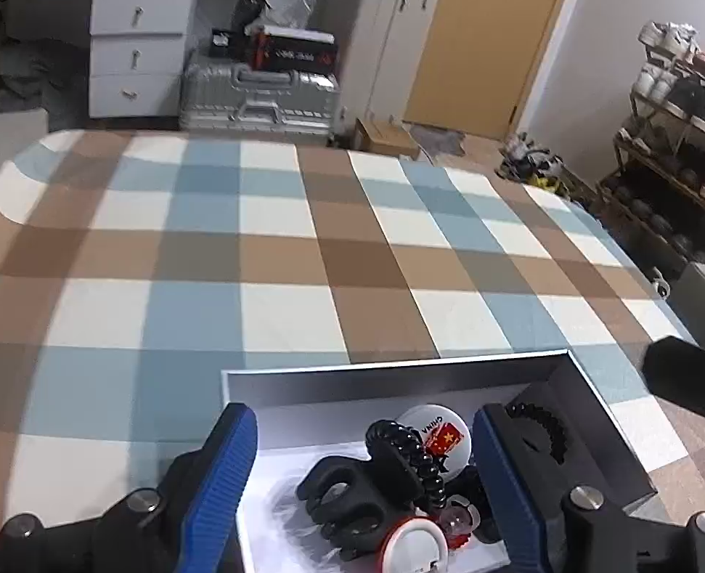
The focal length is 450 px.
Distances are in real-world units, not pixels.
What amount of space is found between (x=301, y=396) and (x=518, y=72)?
2.422 meters

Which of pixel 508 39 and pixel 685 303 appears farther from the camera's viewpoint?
pixel 508 39

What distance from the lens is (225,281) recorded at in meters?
0.301

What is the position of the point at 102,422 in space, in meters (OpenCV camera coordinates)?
(-0.129, 0.068, 0.196)

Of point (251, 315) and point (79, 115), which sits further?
point (79, 115)

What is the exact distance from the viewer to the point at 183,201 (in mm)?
369

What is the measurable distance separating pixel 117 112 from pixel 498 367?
156.2 centimetres

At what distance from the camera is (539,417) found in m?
0.228

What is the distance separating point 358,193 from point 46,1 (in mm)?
1787

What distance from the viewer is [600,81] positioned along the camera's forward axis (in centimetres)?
177.0

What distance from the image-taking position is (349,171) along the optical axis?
48.3 cm

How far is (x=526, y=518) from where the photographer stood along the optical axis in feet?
0.237

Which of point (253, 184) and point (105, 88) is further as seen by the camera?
point (105, 88)

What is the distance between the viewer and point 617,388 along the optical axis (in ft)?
0.997

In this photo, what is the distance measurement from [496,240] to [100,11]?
1.415 m

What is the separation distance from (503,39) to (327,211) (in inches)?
82.80

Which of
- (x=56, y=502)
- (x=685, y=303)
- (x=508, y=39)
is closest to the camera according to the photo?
(x=56, y=502)

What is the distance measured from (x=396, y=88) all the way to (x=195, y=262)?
141.1cm

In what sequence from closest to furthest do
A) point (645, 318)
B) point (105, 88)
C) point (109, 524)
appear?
point (109, 524) < point (645, 318) < point (105, 88)

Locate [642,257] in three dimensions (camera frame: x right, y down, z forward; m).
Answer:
(1.059, -0.116, 1.385)

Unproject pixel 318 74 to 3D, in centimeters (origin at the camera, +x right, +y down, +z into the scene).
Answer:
(-10.5, -63.9, 124.0)

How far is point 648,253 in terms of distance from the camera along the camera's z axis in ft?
4.460

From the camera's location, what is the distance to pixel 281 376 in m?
0.174
